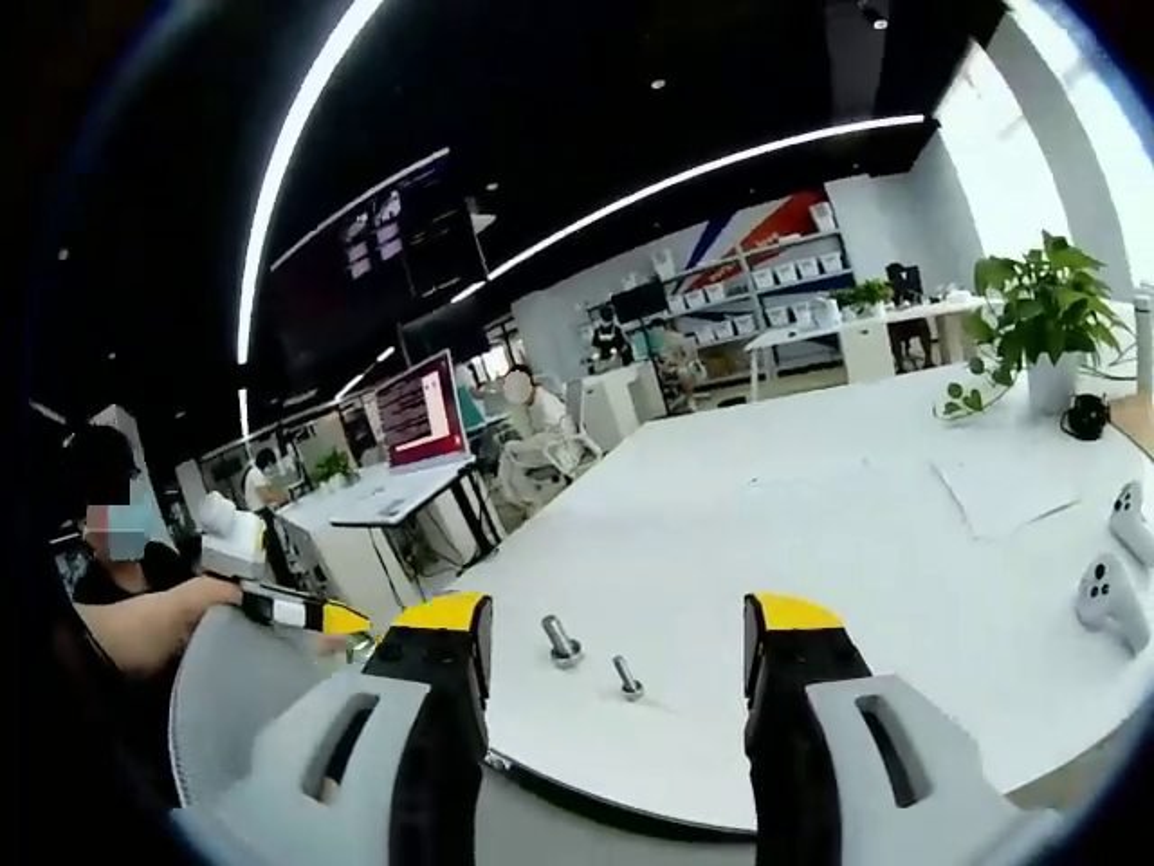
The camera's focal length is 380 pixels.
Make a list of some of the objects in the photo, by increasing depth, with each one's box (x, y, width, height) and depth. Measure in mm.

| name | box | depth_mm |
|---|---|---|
| computer monitor | [377, 352, 92, 117] | 845 |
| green potted plant | [835, 278, 58, 40] | 2575 |
| white storage bin | [810, 202, 27, 31] | 3944 |
| white storage bin | [820, 251, 26, 23] | 4113 |
| white storage bin | [774, 262, 25, 23] | 4551 |
| white storage bin | [651, 249, 25, 32] | 5388 |

